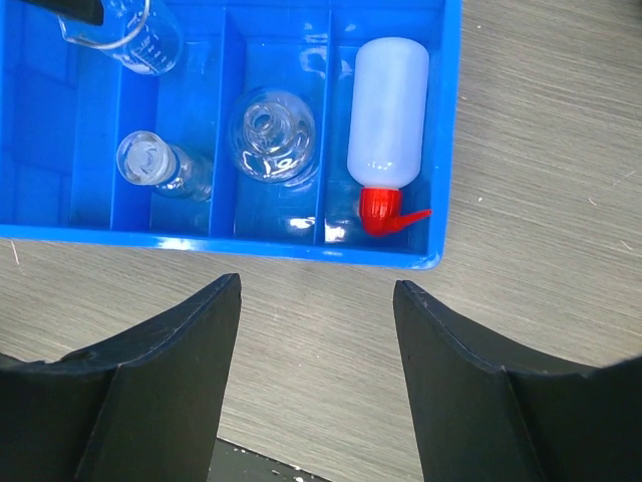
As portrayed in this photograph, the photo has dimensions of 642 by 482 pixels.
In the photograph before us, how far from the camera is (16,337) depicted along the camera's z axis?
387 mm

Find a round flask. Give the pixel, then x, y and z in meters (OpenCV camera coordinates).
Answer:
[270,136], at (-0.039, -0.078, 0.293)

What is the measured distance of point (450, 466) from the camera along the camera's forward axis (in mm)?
85

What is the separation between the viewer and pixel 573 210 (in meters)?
0.342

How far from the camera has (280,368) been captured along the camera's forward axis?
0.366 m

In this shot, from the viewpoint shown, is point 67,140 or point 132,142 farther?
point 67,140

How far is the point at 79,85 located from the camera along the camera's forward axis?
373mm

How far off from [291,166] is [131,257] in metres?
0.188

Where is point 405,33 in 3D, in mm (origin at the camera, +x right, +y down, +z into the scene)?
(68, -169, 319)

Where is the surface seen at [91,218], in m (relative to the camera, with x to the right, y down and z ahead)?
(-0.222, -0.021, 0.376)

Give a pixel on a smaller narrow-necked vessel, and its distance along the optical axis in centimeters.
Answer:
[155, 166], 27.4 centimeters

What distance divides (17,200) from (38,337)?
15.1cm

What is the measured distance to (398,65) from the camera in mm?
294

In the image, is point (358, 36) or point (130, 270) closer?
point (358, 36)

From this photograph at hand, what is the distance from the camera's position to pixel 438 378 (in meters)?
0.092

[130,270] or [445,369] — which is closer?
[445,369]

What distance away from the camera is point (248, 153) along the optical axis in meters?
0.305

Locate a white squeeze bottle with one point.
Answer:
(388,99)

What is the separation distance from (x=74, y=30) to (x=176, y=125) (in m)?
0.127

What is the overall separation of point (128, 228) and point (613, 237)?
0.420 m
